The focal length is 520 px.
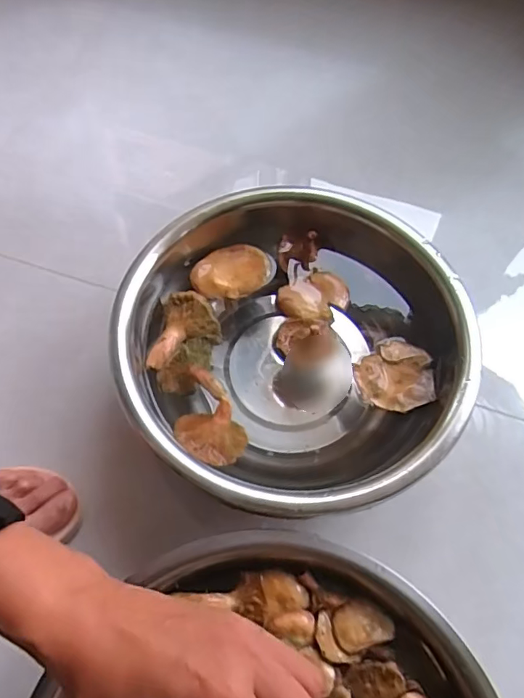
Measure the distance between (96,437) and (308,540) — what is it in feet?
0.83

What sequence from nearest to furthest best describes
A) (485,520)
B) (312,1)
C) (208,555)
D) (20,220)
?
(208,555) < (485,520) < (20,220) < (312,1)

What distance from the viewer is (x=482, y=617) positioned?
1.605ft

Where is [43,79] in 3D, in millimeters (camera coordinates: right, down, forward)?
(-351, -432, 830)

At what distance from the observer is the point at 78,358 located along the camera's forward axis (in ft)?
1.92

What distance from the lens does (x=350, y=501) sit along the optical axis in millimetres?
404

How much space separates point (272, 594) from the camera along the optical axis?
0.41 metres

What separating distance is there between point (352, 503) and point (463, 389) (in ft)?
0.46

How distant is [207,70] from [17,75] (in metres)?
0.31

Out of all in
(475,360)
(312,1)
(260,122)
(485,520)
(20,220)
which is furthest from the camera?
(312,1)

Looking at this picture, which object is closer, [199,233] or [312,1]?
[199,233]

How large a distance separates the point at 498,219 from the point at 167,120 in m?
0.79

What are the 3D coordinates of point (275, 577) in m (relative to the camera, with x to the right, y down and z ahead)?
(0.011, 0.184, 0.418)

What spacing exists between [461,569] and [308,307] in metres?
0.30

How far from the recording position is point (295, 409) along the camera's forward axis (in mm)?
585

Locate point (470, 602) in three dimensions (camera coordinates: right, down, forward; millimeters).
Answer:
(200, 243, 494)

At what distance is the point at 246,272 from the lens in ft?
1.78

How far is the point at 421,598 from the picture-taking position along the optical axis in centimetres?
39.0

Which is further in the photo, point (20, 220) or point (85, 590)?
point (20, 220)

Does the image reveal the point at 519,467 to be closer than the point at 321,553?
No

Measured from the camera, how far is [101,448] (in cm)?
52.7

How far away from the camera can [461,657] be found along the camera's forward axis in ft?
1.23

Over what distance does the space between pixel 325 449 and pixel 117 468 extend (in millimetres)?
210
